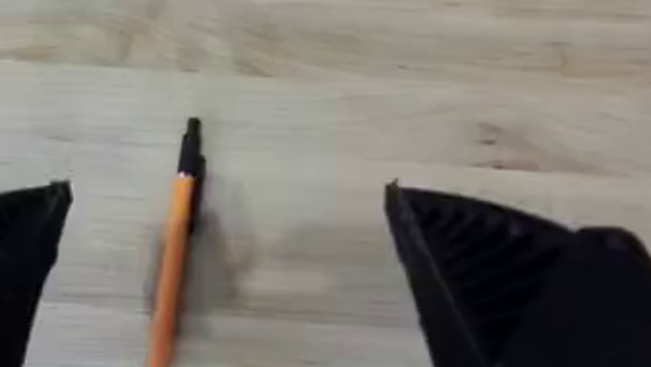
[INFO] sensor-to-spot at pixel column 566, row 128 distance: 424 mm
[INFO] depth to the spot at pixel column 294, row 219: 398 mm
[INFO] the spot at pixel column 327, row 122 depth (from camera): 408 mm
